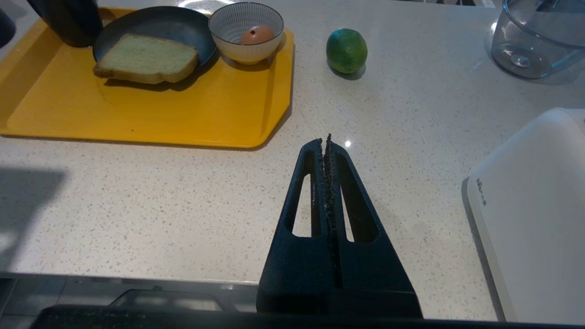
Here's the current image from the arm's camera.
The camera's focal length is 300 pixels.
In this image, is the lime narrower than 150 millimeters?
=> Yep
Which is nearest the camera out of the white appliance and the bread?
=> white appliance
How far does the camera sit from the lime? (Unit: millimetres)
=> 457
